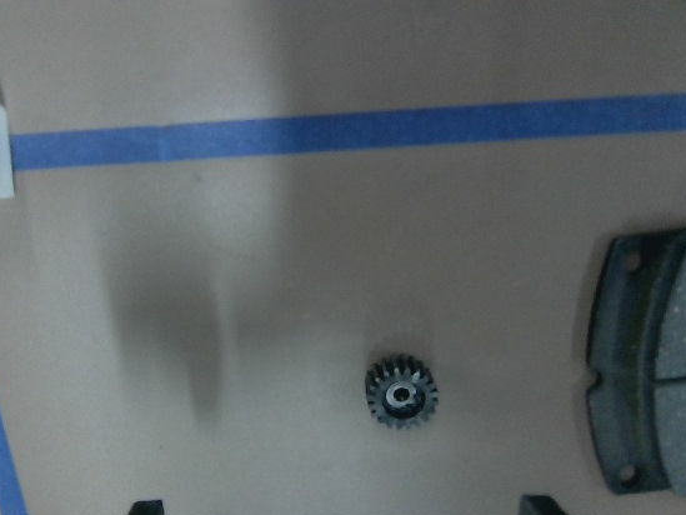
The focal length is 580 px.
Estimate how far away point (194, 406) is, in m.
0.190
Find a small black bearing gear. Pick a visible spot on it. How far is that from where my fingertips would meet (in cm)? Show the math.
Where the fingertips would meet: pixel (338, 509), depth ≈ 16.0 cm
Small black bearing gear: pixel (399, 384), depth ≈ 17.9 cm
Ahead = object depth − fingertip depth = 17.9 − 16.0 = 1.9 cm
Right of the fingertips ≈ 2.0 cm
Down from the fingertips ≈ -3.2 cm
Straight-line distance = √(ahead² + right² + down²) = √(1.9² + 2.0² + (-3.2)²) = 4.2 cm
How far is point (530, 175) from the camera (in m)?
0.163
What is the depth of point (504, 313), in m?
0.176
